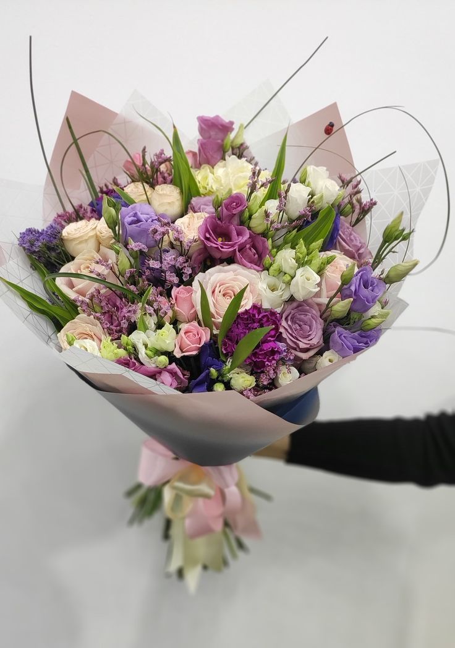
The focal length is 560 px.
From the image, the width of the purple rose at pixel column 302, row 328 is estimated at 5.9 centimeters.
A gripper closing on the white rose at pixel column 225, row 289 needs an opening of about 7.2 centimeters.
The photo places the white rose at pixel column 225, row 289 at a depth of 57.0 centimeters.
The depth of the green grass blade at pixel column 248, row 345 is 55.0 centimeters.
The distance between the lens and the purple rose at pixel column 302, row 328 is 58.5 centimeters.
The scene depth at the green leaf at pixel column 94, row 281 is 57.0 centimeters.
